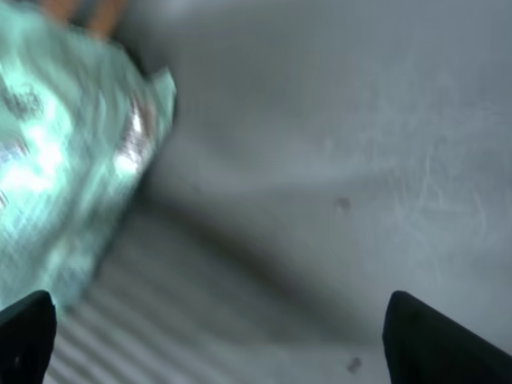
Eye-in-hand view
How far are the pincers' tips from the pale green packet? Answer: The pale green packet sits 7.8 cm from the gripper's fingertips.
